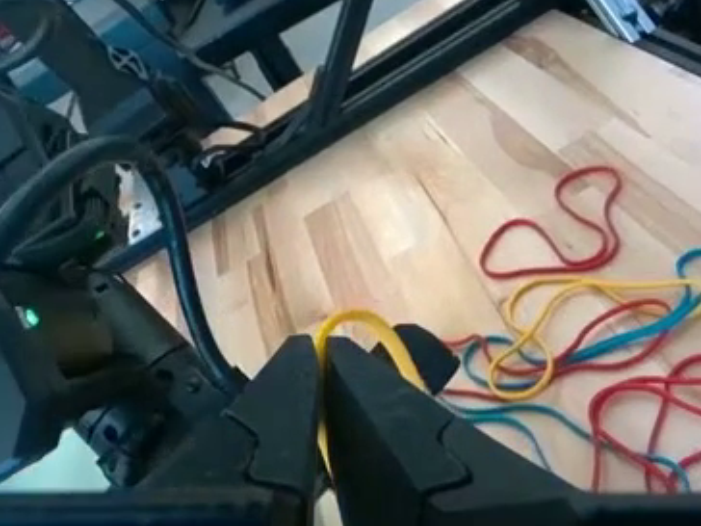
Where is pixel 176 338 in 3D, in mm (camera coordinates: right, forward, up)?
(-70, 242, -30)

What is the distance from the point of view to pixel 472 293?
0.38 meters

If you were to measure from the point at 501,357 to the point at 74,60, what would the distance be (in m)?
0.41

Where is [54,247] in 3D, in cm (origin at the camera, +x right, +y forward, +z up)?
(-10.4, 20.7, 0.5)

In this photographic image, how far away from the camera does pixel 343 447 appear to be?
8.8 cm

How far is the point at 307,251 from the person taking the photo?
1.605 ft

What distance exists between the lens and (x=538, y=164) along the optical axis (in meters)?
0.44

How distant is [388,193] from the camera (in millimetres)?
493

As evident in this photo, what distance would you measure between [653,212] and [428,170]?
0.550 feet

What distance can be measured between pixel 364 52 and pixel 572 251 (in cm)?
38.1

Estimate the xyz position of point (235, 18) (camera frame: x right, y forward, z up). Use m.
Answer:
(-0.157, 0.830, 0.333)

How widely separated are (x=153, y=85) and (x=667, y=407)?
0.44m

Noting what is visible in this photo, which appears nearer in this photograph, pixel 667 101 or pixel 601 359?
pixel 601 359

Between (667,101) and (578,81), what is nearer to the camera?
(667,101)

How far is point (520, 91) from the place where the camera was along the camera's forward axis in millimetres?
504

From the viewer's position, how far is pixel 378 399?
81mm

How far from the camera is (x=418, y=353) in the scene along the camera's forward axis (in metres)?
0.23

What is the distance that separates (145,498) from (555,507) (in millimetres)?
25

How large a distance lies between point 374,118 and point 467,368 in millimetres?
302

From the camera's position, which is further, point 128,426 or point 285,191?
point 285,191

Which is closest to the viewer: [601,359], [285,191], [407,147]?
[601,359]

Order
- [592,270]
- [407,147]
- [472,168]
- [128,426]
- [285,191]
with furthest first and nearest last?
1. [285,191]
2. [407,147]
3. [472,168]
4. [592,270]
5. [128,426]

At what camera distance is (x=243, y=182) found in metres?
0.59
